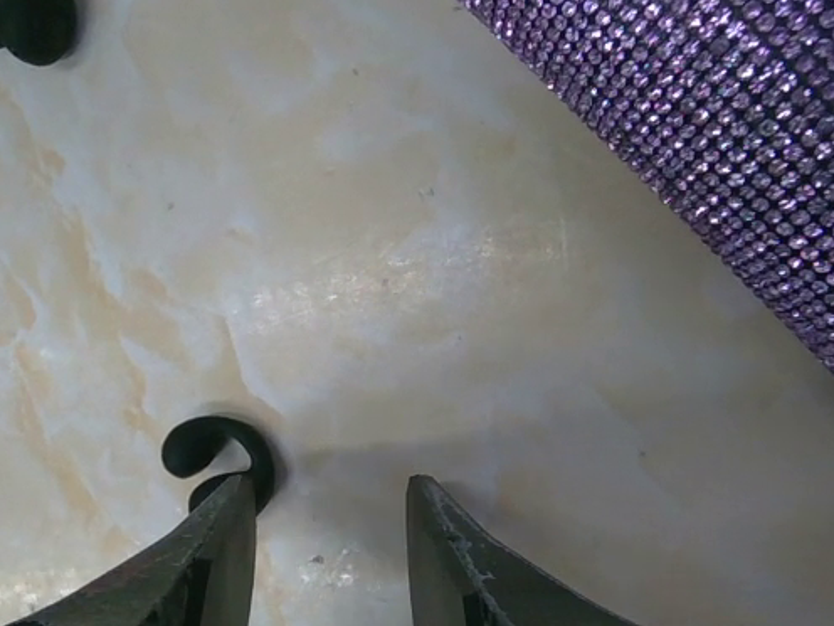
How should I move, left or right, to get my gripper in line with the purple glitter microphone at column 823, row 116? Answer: right
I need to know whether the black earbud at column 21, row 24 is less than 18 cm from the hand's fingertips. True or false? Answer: true
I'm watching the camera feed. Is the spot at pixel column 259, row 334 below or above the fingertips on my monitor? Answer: above
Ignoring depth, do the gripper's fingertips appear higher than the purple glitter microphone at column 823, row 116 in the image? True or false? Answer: false
